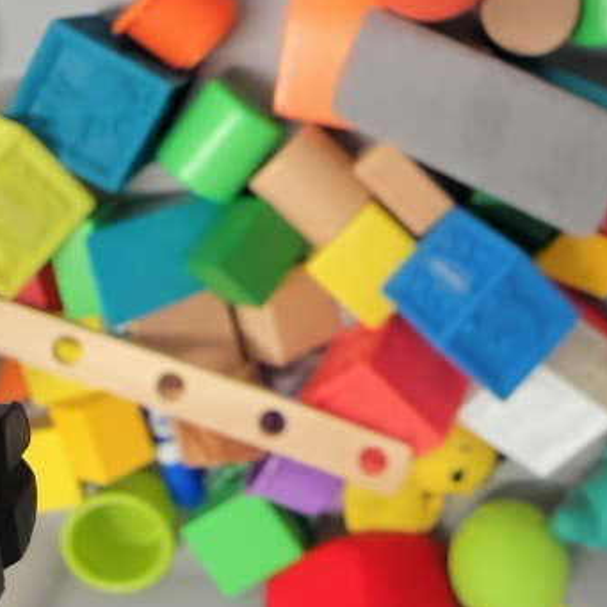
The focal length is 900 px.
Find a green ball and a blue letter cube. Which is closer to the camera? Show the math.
Green ball: pixel (509, 568), depth ~ 44.8 cm
Blue letter cube: pixel (470, 289), depth ~ 37.8 cm
Comparison: 37.8 < 44.8
Answer: blue letter cube
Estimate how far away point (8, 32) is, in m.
0.429
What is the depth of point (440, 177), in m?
0.445
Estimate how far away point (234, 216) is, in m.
0.423
